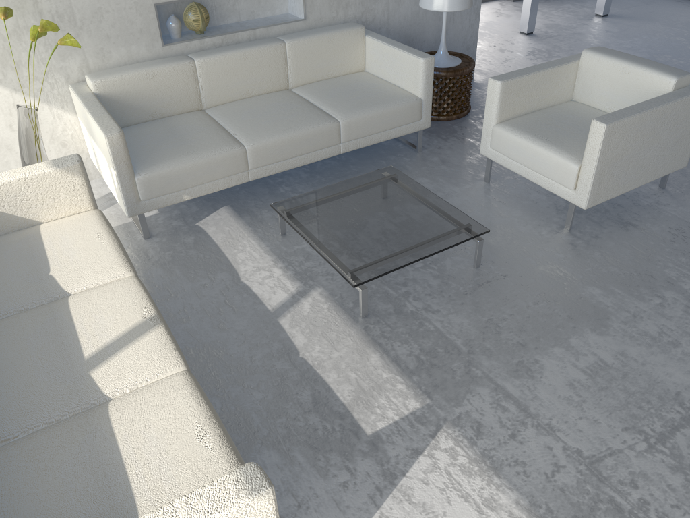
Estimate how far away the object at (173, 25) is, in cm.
351.3
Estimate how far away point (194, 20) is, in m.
3.50
